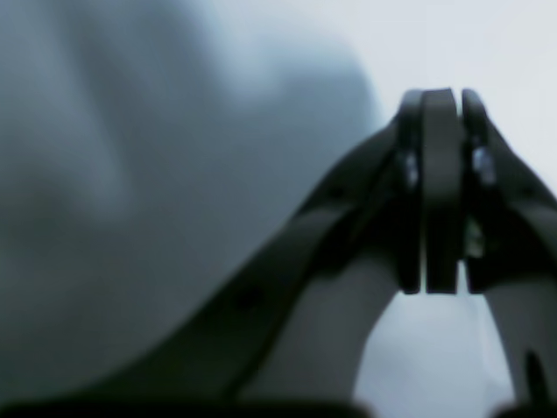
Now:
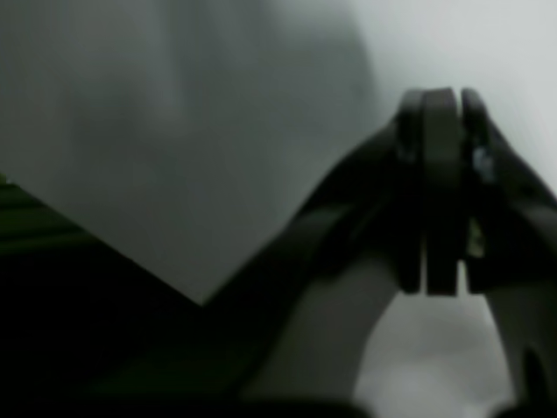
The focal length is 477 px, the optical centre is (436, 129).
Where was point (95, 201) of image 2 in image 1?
out of view
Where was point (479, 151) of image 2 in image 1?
on the gripper
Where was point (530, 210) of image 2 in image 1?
on the gripper
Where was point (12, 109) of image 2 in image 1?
out of view
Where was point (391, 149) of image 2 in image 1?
on the gripper
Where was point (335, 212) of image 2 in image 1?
on the gripper
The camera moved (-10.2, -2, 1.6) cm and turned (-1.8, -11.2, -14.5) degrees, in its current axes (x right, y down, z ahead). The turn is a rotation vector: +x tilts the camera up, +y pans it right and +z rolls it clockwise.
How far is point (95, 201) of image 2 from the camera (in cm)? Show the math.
Same point in image 1: out of view, so can't triangulate
Depth by eye ≈ 26.6 cm
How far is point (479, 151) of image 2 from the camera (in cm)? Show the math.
Same point in image 1: it moves with the camera, so can't triangulate
Depth by eye ≈ 9.5 cm
